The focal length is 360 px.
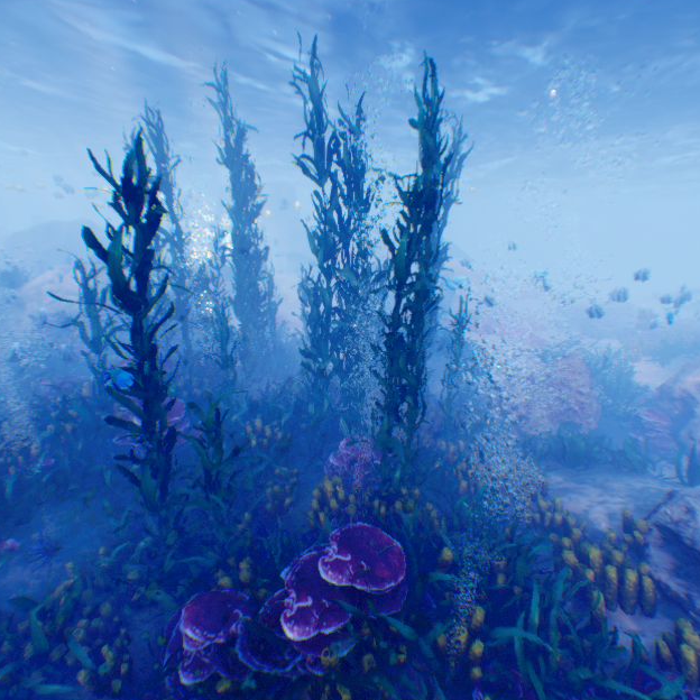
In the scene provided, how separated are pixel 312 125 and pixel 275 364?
784 cm

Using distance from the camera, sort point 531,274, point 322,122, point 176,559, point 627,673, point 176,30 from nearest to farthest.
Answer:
point 627,673 < point 176,559 < point 322,122 < point 531,274 < point 176,30

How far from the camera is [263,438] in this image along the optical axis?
8760 millimetres

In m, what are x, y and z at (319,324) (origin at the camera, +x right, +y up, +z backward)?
(-0.73, 0.59, -8.47)

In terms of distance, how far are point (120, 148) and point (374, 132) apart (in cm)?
2523

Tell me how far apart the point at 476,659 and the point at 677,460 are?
7548 mm

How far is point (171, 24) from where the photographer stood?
523 inches

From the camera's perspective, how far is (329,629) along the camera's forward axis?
419 cm

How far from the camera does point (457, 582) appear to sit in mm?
4513

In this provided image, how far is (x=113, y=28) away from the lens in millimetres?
13724

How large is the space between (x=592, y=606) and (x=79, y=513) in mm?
8074

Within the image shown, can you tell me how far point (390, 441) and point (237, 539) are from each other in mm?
3107

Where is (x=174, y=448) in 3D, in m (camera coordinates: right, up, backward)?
(-3.89, -2.18, -7.92)

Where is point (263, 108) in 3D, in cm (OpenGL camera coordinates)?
(-526, 1463, -2164)

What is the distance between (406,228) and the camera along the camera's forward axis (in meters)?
5.17

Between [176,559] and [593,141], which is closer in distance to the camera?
[176,559]

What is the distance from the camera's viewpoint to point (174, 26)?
13.4 m

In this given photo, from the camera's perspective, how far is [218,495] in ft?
16.6

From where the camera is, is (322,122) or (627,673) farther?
(322,122)

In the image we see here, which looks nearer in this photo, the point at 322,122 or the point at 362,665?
the point at 362,665

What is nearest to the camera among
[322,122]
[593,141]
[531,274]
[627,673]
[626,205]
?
[627,673]

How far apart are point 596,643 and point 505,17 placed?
16.8m

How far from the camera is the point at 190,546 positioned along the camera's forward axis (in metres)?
6.07
